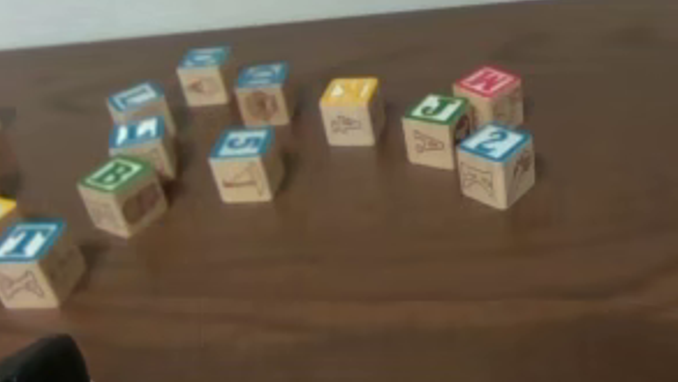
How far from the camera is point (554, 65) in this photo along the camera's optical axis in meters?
0.49

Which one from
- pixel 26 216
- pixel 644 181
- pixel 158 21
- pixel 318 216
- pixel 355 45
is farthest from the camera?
pixel 158 21

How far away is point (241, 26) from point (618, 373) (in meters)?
0.46

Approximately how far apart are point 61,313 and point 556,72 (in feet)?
1.05

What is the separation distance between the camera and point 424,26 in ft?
1.92

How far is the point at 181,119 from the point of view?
52.7 cm

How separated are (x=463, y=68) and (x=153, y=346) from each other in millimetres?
276

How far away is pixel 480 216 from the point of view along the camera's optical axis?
0.38 metres

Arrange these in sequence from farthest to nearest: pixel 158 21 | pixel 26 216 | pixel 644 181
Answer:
pixel 158 21, pixel 26 216, pixel 644 181

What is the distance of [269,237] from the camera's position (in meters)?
0.40

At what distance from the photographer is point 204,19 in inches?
25.65

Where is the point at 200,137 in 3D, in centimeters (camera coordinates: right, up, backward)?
(-8.6, 3.5, -50.1)

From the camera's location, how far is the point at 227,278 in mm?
383

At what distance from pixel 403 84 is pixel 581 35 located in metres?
0.14

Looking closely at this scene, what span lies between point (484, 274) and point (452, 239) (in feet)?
0.10

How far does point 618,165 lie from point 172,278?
238 millimetres

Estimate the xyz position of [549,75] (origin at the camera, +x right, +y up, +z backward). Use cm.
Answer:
(14.2, 7.7, -48.5)

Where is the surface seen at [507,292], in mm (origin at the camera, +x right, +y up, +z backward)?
(76, -45, -334)

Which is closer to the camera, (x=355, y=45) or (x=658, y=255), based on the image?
(x=658, y=255)

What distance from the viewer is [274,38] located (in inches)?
24.14

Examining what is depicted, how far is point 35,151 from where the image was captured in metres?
0.53

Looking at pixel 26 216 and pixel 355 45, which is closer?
pixel 26 216
